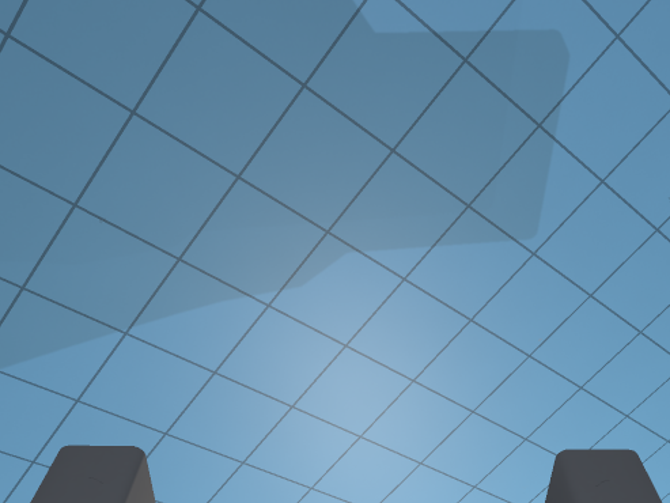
front-most of the point at (548, 287), the point at (189, 121): point at (189, 121)
viewer distance to the point at (276, 165) (centimetres): 18
the point at (442, 261) depth (centimetres): 20
measured depth of the point at (291, 291) (centimetres): 20
